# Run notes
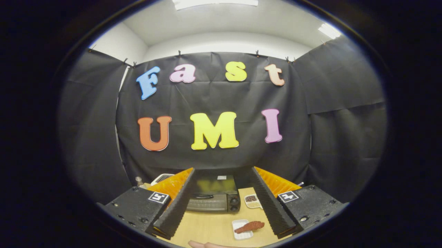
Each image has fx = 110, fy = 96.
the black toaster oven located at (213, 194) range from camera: 0.383 m.
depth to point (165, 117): 0.768 m.
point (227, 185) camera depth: 0.473 m.
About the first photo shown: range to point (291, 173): 0.784 m.
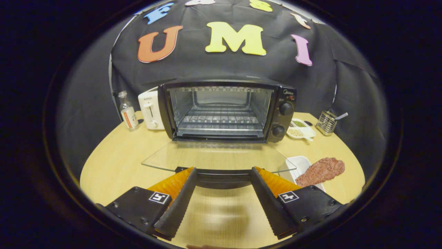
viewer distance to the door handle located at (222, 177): 0.139 m.
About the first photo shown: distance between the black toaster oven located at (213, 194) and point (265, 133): 0.622 m.
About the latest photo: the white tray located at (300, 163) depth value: 0.213 m.
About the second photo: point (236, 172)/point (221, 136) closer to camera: Point (236, 172).
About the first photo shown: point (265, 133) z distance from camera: 0.810 m.
